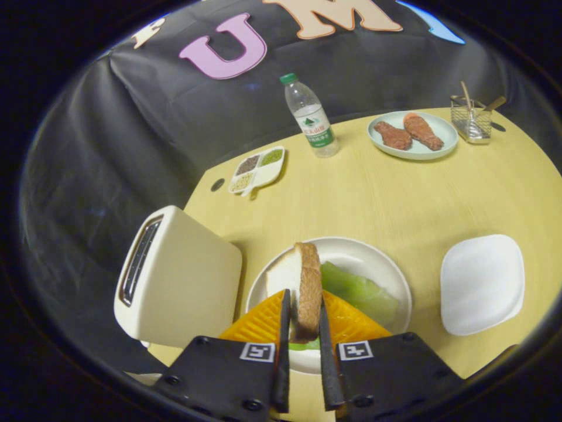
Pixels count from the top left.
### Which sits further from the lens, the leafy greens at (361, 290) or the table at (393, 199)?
the table

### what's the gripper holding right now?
It's holding a slice of bread.

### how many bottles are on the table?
There is one bottle on the table.

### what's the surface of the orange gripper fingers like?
ridged, with parallel lines

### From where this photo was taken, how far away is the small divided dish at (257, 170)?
about 48.1 centimeters

